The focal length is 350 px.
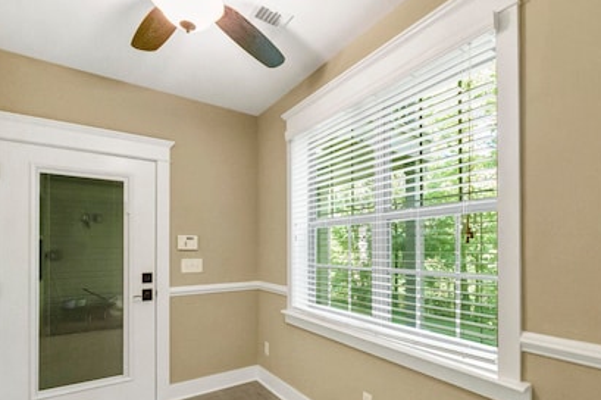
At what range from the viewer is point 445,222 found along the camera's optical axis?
1.61 m

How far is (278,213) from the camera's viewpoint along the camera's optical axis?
3199 millimetres

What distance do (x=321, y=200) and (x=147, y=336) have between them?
1.83 m

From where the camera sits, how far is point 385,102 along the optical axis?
203 cm

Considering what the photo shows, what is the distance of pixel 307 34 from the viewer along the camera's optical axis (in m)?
2.34

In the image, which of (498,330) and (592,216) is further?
(498,330)

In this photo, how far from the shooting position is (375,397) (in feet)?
6.12

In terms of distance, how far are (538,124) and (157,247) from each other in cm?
290

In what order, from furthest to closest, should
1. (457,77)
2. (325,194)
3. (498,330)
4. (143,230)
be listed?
(143,230)
(325,194)
(457,77)
(498,330)

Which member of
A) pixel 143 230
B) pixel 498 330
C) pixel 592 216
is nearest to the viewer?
pixel 592 216

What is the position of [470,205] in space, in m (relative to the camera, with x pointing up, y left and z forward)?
(-0.02, -0.78, 1.47)

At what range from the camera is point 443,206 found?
1.61 meters

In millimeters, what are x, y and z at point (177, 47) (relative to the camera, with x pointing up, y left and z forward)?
(974, 763, 2625)

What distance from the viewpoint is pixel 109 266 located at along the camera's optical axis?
2992 mm

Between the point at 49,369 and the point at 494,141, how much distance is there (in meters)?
3.27

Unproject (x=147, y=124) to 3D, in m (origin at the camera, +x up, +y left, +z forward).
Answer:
(0.59, 1.21, 3.27)

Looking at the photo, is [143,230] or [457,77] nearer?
[457,77]

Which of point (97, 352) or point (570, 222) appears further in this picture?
point (97, 352)

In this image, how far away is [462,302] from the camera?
1.46 metres

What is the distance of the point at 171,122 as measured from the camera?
3.35m

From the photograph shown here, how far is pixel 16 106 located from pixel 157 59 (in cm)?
100

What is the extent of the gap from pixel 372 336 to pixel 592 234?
49.8 inches

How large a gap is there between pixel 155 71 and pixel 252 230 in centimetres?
150
